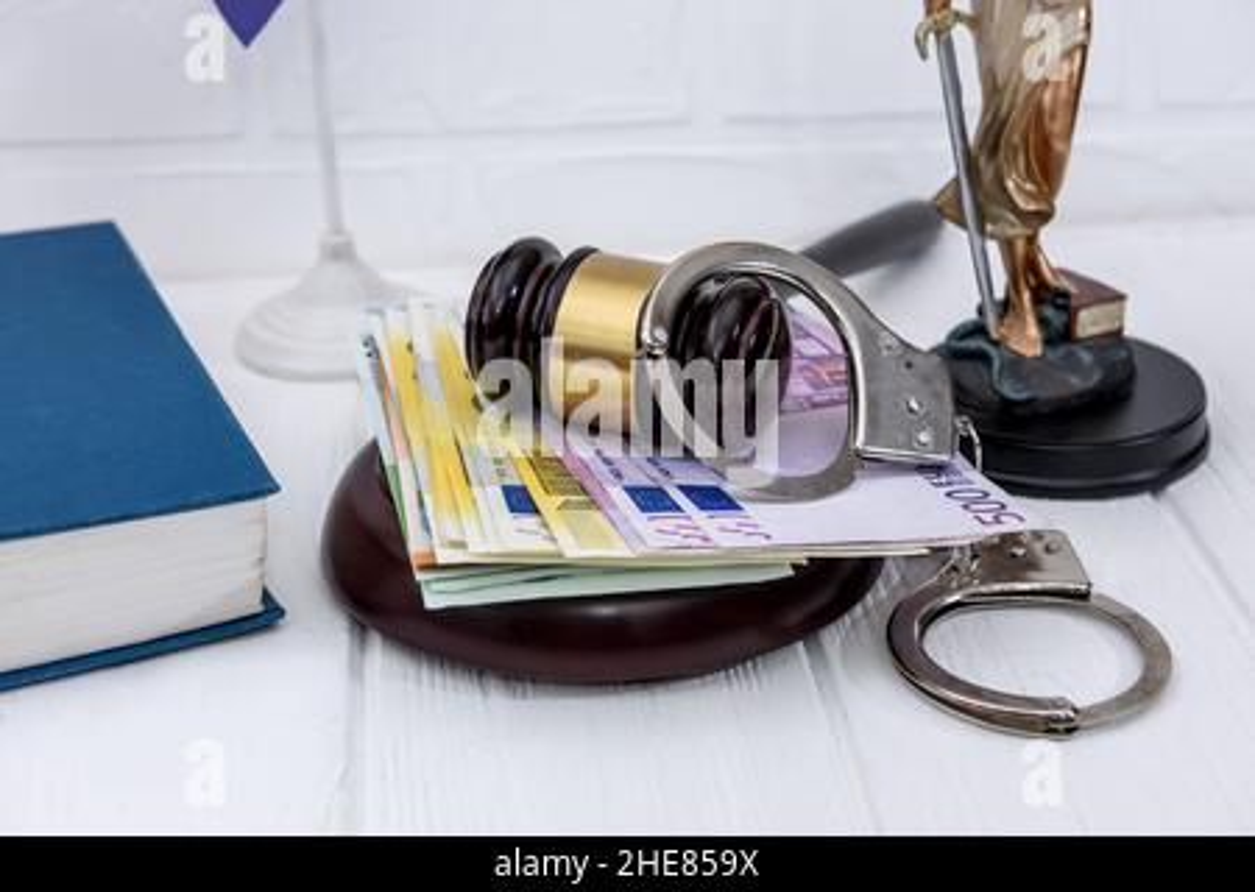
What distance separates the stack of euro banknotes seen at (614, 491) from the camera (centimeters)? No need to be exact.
approximately 80cm
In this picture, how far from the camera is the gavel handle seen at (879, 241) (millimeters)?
approximately 1033mm
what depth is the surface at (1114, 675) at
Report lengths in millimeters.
approximately 794mm
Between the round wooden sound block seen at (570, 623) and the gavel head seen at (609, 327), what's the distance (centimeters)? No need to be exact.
approximately 9cm
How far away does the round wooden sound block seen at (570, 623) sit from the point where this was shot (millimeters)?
approximately 774mm
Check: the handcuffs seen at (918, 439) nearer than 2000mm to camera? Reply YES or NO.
YES
